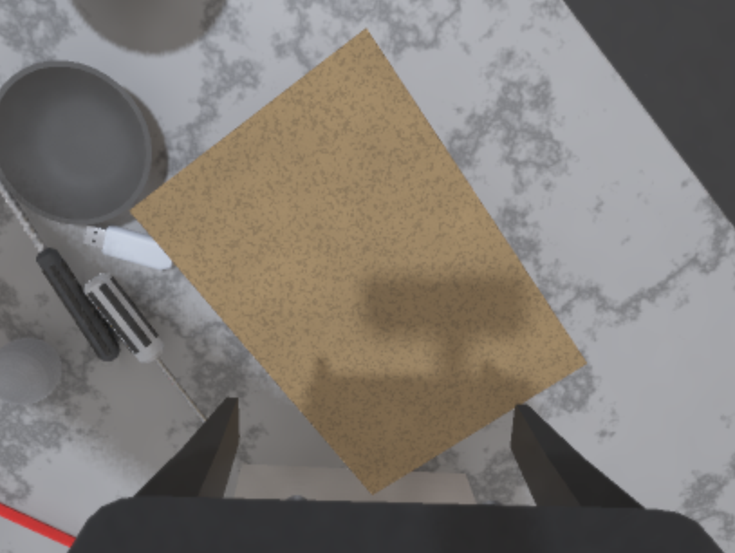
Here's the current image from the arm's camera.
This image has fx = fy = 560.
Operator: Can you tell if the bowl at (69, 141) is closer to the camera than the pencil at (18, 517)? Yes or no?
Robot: Yes
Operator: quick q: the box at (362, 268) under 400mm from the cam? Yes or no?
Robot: Yes
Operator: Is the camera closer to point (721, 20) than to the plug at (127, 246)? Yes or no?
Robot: No
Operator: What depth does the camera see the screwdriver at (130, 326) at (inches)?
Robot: About 12.9in
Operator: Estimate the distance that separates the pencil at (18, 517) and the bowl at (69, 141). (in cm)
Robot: About 26.4cm
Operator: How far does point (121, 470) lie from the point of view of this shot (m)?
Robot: About 0.380m
